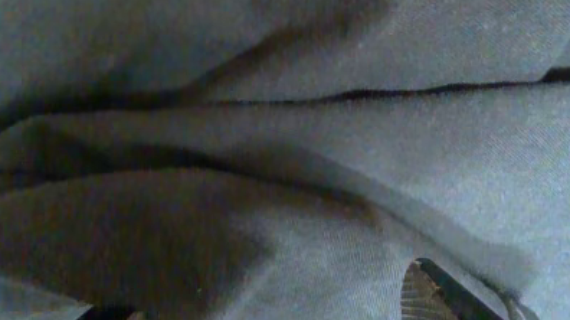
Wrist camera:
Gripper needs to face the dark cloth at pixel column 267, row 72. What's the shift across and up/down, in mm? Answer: left by 7 millimetres / up by 32 millimetres
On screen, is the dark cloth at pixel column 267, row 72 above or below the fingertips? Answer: above
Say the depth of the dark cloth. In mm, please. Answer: 109 millimetres
